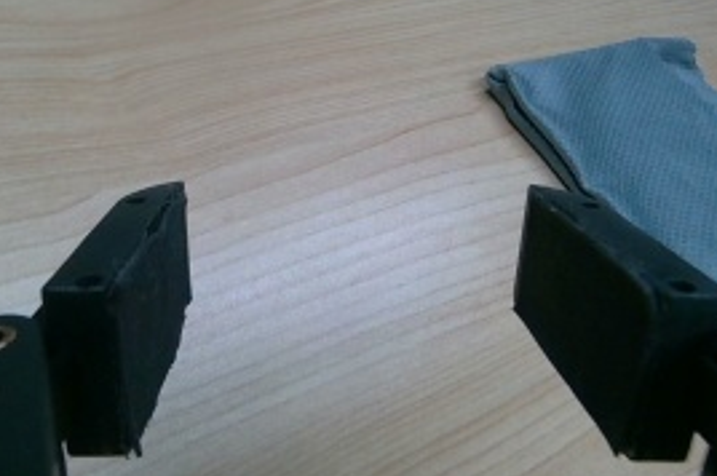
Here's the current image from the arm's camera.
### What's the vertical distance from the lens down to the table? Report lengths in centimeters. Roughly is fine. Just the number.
15

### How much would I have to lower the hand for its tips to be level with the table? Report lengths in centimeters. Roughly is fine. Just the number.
6

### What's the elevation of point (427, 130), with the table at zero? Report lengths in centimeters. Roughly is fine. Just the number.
0

